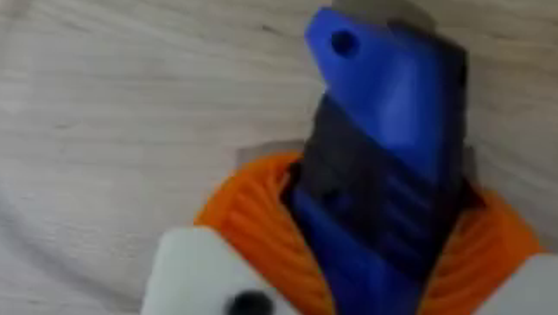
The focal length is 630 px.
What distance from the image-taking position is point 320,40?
0.555ft

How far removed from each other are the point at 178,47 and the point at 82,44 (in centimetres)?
2.7

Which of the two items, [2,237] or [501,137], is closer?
[501,137]

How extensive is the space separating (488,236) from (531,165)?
1.72 inches

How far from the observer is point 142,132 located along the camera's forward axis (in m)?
0.199

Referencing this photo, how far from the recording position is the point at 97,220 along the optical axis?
0.211 metres

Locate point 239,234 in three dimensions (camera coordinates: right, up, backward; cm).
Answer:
(-1.0, -2.0, -17.2)

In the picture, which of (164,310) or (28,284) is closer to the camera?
(164,310)

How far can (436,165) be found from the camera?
0.169 m

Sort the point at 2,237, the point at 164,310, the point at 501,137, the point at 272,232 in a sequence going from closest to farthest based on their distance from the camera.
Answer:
the point at 164,310 → the point at 272,232 → the point at 501,137 → the point at 2,237

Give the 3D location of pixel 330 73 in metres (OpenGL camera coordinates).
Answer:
(0.014, 0.023, -0.170)

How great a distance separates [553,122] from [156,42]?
0.406 feet

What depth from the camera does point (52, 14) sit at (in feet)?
0.617

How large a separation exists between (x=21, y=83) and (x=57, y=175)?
3.0cm

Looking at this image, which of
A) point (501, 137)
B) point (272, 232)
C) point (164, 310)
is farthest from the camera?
point (501, 137)

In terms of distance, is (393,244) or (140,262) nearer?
(393,244)

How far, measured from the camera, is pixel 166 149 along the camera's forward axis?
201mm

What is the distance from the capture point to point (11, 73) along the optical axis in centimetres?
19.5

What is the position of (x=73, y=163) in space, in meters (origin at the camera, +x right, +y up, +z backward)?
(-0.062, -0.002, -0.204)

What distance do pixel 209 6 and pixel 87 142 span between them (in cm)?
5.7

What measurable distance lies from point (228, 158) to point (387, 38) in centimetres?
6.5

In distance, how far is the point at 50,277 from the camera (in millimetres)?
219

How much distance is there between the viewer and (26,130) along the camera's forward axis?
7.92 inches
